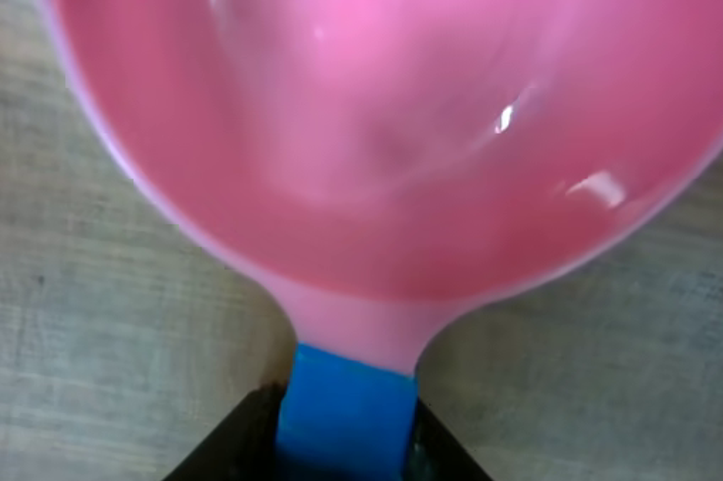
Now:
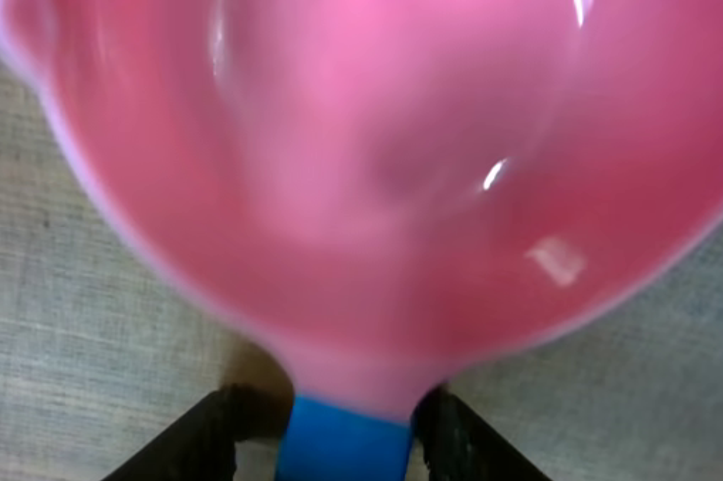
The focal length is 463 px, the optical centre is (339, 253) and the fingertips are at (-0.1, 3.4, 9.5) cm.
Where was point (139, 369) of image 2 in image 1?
[135, 414]
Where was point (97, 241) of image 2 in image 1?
[90, 294]
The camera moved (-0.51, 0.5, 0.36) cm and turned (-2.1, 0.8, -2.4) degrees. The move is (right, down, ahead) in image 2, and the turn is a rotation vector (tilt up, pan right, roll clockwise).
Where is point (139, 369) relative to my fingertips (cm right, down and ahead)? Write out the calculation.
In image 1: (135, 414)
Lens distortion: small, but the shift is too small to rely on once the turn is undone
Estimated depth: about 9.4 cm
Right of the camera = (x - centre x) * depth / focal length = (139 - 339) * 9.4 / 463 = -4.1 cm
Down from the camera = (y - centre y) * depth / focal length = (369 - 253) * 9.4 / 463 = 2.4 cm
Offset = (right, down, depth) - fingertips = (-4.1, 2.4, 9.4) - (-0.1, 3.4, 9.5) = (-4.0, -1.0, -0.1) cm
Between the fingers? maybe
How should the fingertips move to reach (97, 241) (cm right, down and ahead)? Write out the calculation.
In image 1: (90, 294)
Lens distortion: small
Without the rotation = (90, 294) rotated by (2.1, -0.8, 2.4) degrees = (81, 267)
Parallax in y = 267 - 241 = 26 px
Pixels from centre = 267 - 253 = 14 px
Depth = (focal length * move down - pixels from centre * move ahead) / parallax = (463 * 0.5 - 14 * 0.36) / 26 = (231.5 - 5.04) / 26 = 226.46 / 26 = 8.7 cm
Right of the camera = (x - centre x) * depth / focal length = (97 - 339) * 8.7 / 463 = -4.5 cm
Down from the camera = (y - centre y) * depth / focal length = (241 - 253) * 8.7 / 463 = -0.2 cm
Offset = (right, down, depth) - fingertips = (-4.5, -0.2, 8.7) - (-0.1, 3.4, 9.5) = (-4.4, -3.6, -0.8) cm
Between the fingers? no
